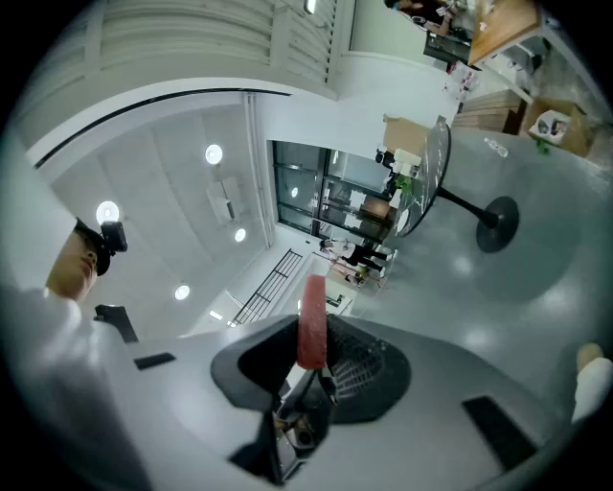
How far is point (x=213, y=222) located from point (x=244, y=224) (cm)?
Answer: approx 144.5cm
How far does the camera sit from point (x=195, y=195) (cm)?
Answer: Somewhere near 384.9cm.
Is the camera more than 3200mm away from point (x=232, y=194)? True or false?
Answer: true
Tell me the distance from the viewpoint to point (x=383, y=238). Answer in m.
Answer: About 4.797m from the camera.
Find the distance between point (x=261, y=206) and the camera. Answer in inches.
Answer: 215.6in or so.
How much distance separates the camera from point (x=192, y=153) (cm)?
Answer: Approximately 312.2cm.
